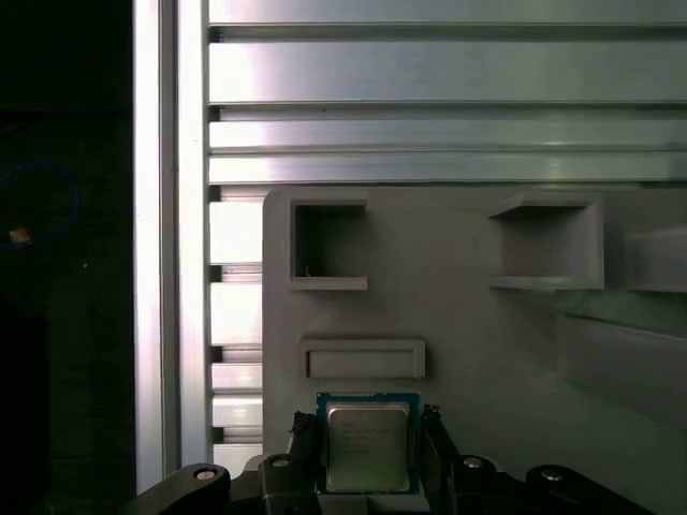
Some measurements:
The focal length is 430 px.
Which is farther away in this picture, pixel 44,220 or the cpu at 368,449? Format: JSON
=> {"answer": "pixel 44,220"}
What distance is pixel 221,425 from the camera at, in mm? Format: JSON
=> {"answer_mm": 209}
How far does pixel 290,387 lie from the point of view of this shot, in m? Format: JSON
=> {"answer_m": 0.202}
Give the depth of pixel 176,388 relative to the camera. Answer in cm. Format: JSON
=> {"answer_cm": 21.2}
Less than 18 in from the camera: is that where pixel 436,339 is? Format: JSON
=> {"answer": true}
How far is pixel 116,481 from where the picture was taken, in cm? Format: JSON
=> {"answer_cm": 103.2}
